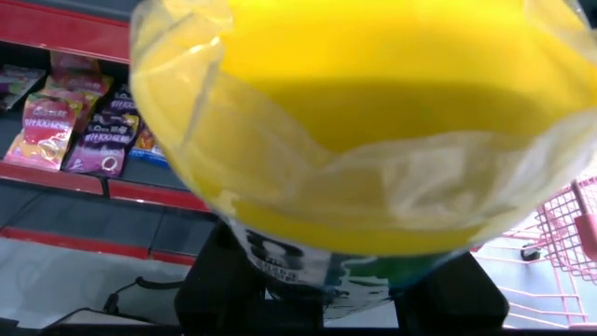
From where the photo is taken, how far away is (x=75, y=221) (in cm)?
96.4

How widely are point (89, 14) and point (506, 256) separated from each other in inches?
58.94

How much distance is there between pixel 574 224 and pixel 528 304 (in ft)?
2.757

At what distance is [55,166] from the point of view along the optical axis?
2.107 feet

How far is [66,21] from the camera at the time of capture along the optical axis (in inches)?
11.32

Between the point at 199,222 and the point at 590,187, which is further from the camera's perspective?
the point at 199,222

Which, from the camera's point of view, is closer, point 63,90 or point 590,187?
point 590,187

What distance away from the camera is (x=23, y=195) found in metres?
0.973

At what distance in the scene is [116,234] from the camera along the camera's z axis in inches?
38.04

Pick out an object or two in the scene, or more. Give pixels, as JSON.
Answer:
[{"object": "chip can", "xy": [374, 140]}]

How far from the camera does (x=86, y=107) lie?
691mm

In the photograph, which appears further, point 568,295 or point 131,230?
point 568,295

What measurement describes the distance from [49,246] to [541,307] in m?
1.765

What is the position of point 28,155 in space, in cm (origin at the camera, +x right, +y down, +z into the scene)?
(-56.3, -2.9, 64.1)

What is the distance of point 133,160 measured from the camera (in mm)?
665

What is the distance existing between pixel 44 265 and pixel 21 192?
0.244 meters

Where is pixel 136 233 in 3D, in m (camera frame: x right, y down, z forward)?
(-0.511, 0.208, 0.977)

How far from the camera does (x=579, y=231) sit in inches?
20.93
